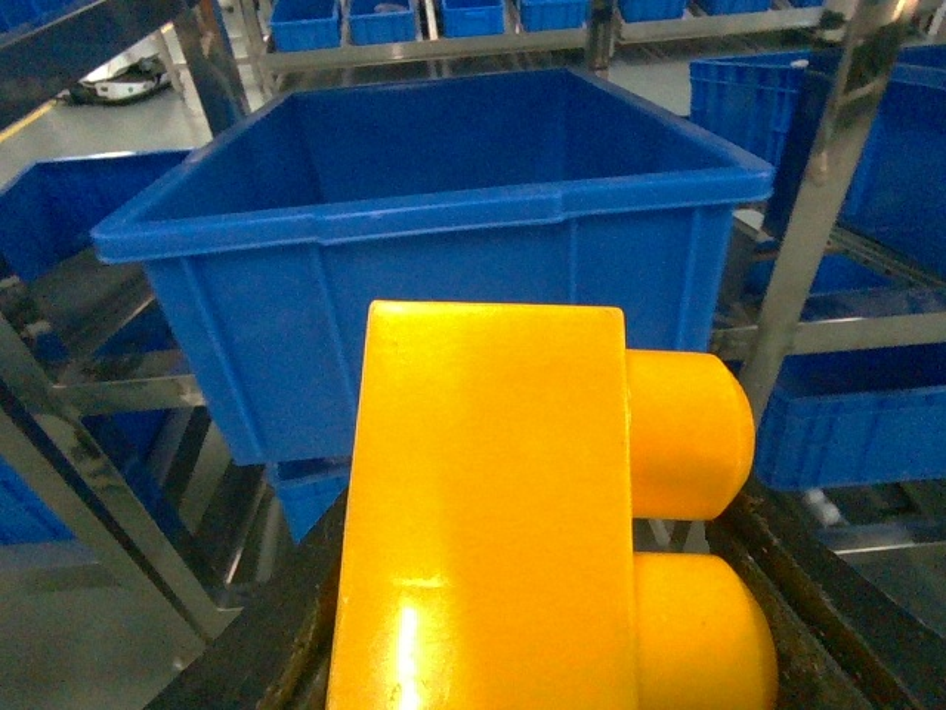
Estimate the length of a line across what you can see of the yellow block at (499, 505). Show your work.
Physical size ~ 5.0 cm
Endpoints: (348, 505), (727, 505)
Size in pixels = 727 - 348 = 379 px
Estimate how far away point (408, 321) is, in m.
0.08
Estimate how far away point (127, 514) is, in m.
0.66
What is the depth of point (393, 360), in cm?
7.6
